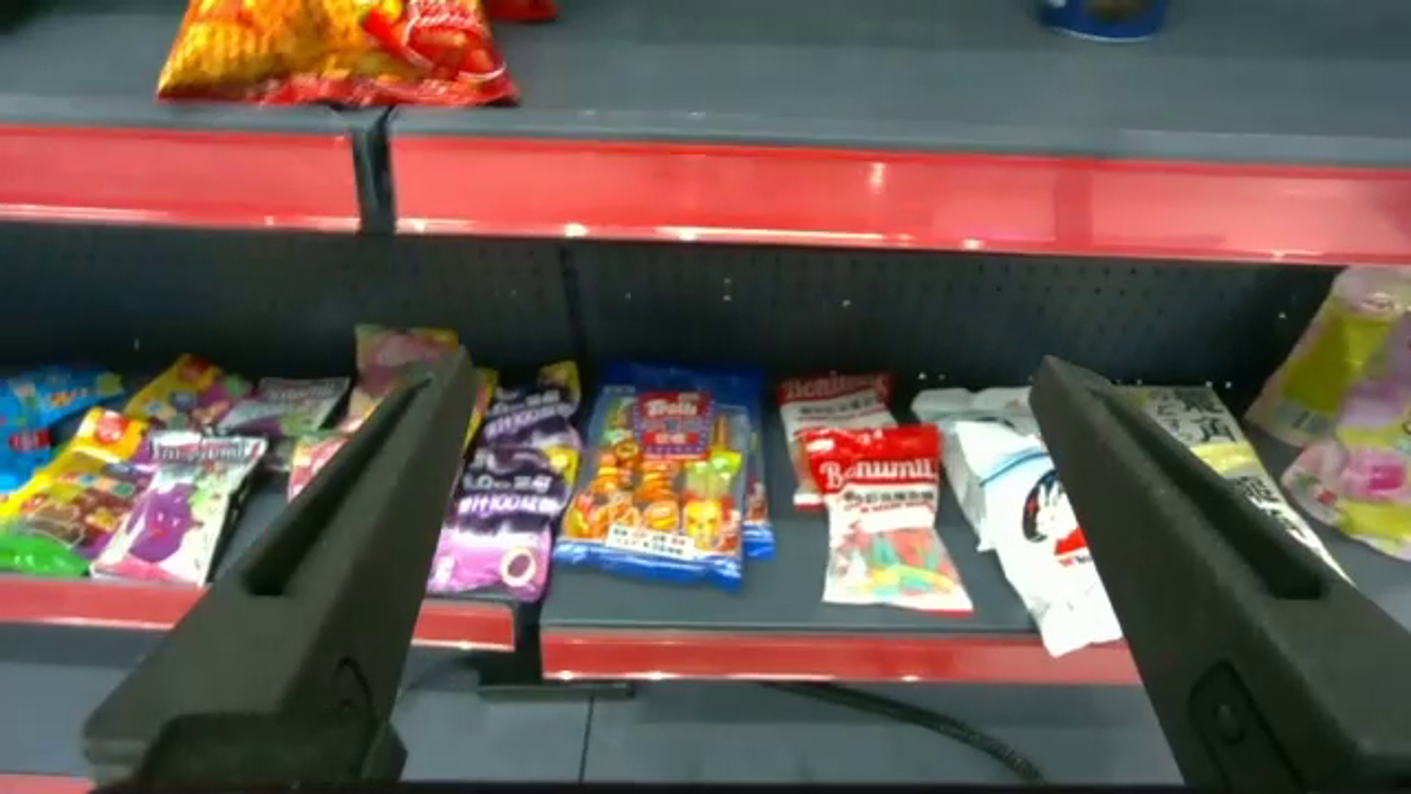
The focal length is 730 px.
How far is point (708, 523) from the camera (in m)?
0.545
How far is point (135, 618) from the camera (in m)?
0.569
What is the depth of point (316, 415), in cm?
63.9
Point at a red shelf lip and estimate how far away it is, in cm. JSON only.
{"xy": [100, 175], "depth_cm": 28.4}
